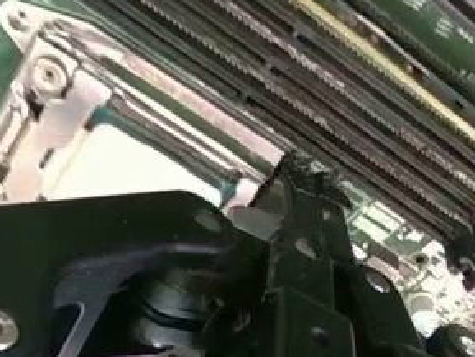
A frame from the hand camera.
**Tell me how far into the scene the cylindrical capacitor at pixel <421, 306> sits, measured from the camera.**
0.196 meters

